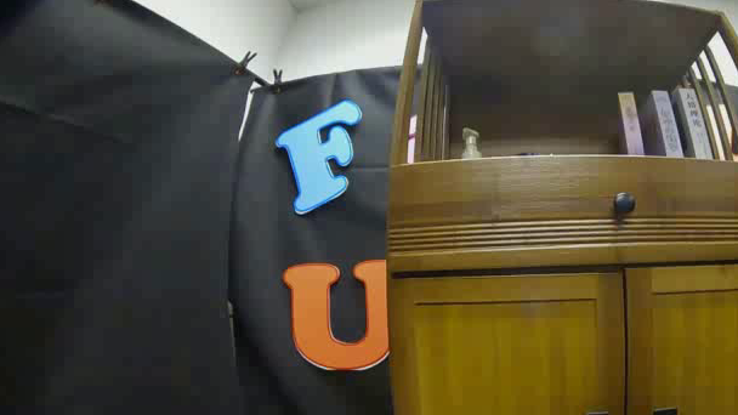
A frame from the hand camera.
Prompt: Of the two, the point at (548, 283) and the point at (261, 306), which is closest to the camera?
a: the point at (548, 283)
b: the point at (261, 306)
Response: a

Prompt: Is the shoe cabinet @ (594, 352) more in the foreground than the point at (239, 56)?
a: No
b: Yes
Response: b

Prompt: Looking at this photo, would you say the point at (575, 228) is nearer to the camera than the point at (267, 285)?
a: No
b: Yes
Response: b

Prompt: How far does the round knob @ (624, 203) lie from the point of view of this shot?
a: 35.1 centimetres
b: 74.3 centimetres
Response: a

